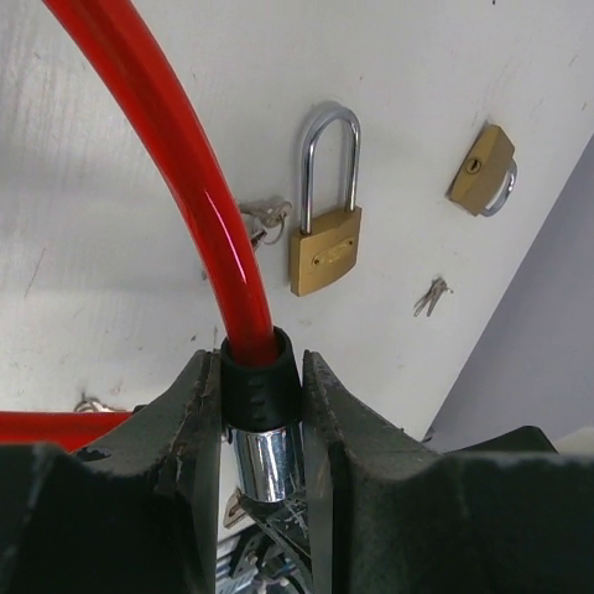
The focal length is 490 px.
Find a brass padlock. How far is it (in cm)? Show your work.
Position in the image: (323, 248)
Edges: (319, 288), (339, 105)
Apparent size = sqrt((339 - 319)^2 + (288 - 105)^2) = 184 px
True size ≈ 11.4 cm
Distance from the camera = focal length * true size / apparent size = 490 * 11.4 / 184 = 30.4 cm
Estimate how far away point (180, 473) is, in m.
0.06
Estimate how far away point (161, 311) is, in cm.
26.6
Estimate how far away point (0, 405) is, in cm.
22.9
